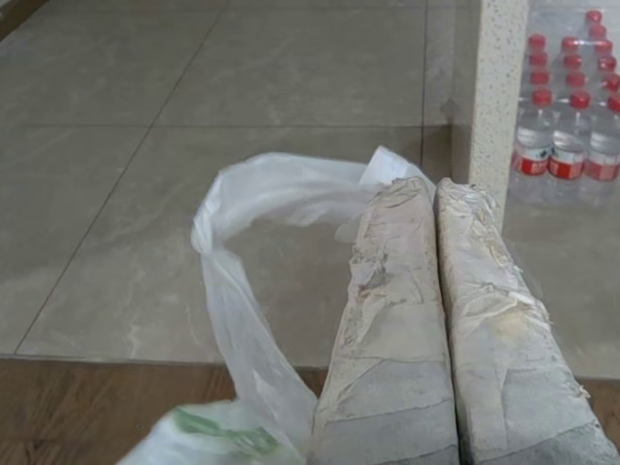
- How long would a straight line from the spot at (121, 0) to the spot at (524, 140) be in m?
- 1.458 metres
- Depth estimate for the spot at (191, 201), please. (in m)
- 1.164 metres
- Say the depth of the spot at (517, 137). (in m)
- 0.974 metres
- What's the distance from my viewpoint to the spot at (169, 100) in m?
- 1.452 metres
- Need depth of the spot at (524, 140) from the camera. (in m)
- 0.974 metres
